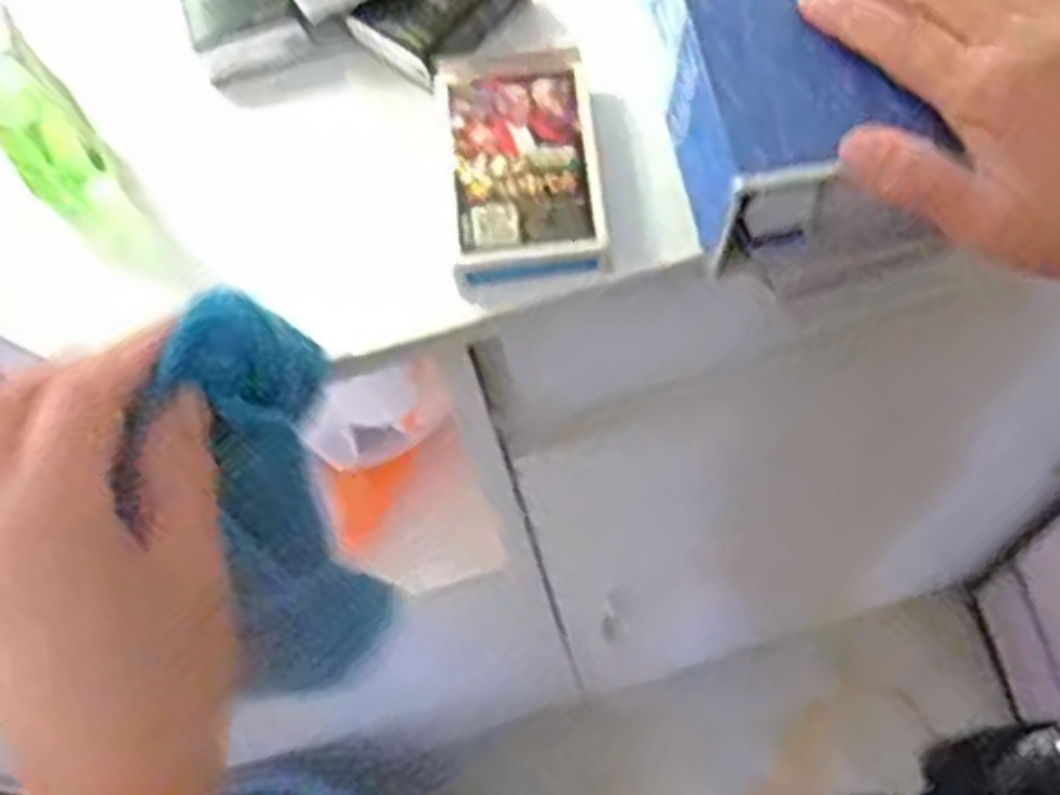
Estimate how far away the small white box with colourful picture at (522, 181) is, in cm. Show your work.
Edge pixels: (512, 54), (538, 276)
Physical size: about 8.8 cm
Apparent size = sqrt((538 - 512)^2 + (276 - 54)^2) = 224 px
Focal length: about 1090 px
Depth = focal length * physical size / apparent size = 1090 * 8.8 / 224 = 42.8 cm
